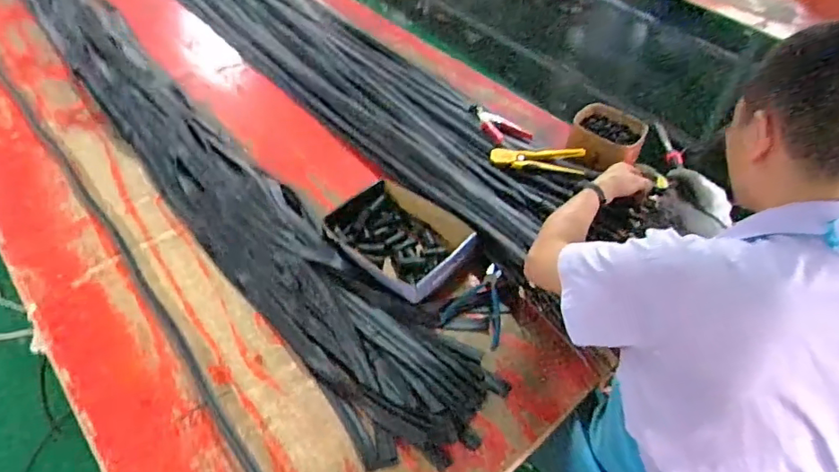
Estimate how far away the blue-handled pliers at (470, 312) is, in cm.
98.2
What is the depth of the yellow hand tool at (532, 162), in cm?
120.9
